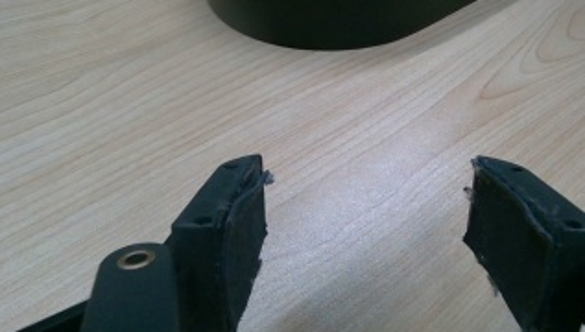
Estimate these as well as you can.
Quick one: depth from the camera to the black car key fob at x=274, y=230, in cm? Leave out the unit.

not in frame

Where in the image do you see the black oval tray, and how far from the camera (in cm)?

x=373, y=4, 18.3 cm

